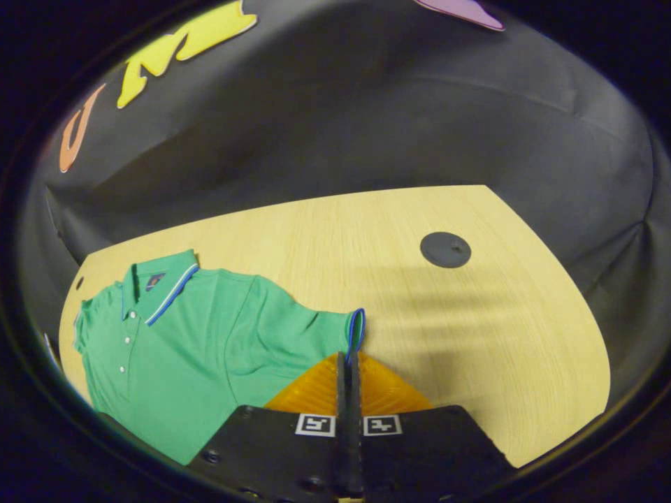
Q1. Does this frame include the table? True or false?
A1. true

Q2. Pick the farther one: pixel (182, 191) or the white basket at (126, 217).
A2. white basket not found

Q3. Give the pixel coordinates of a dark disc.
A3. (446, 249)

Q4. In three-dimensional space, how far apart are pixel (409, 254) and pixel (275, 256)?
A4. around 143 millimeters

Q5. Locate a green polo shirt with one point.
A5. (203, 357)

Q6. How far do you reckon pixel (384, 290) is from pixel (277, 124)?
A6. around 283 millimeters

